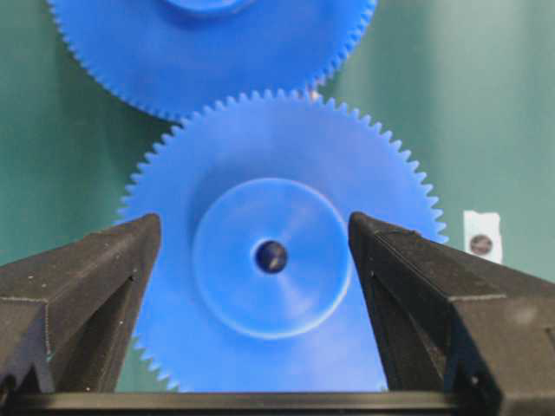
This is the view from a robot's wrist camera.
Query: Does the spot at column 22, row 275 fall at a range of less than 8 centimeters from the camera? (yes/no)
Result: no
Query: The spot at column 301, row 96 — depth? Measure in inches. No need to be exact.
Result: I'd estimate 9 inches.
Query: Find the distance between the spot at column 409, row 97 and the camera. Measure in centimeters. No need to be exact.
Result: Somewhere near 27 centimeters.
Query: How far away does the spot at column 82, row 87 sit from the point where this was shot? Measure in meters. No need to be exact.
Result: It's roughly 0.29 meters from the lens.
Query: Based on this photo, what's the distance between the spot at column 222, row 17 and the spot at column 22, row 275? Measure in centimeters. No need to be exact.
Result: Approximately 15 centimeters.
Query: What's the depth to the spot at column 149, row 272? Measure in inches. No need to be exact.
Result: Close to 6 inches.
